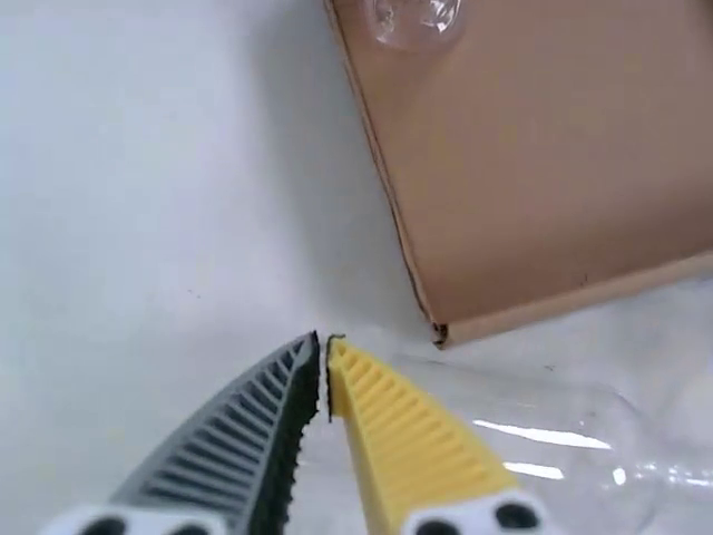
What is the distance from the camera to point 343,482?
178 millimetres

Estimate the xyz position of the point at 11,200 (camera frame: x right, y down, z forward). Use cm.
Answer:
(-14.7, -2.9, 21.4)

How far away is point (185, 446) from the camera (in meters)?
0.091

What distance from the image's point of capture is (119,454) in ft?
0.619

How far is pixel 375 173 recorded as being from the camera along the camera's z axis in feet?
0.656

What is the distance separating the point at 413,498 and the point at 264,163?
0.156m

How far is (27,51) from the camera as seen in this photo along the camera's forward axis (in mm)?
229

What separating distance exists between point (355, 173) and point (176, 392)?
0.109 meters

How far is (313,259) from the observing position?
196 mm

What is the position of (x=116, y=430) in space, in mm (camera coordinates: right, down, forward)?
(-92, 61, 191)

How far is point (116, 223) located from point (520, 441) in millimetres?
178

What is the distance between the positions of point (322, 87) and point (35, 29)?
139mm

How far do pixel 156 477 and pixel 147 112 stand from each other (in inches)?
6.95

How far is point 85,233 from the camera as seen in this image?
20.8cm

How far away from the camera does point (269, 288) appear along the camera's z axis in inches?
7.69

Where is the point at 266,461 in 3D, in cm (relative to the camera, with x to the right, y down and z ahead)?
(-1.6, 3.4, 8.9)

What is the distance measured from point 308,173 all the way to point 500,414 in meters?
0.117

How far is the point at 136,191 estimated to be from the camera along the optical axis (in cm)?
21.1
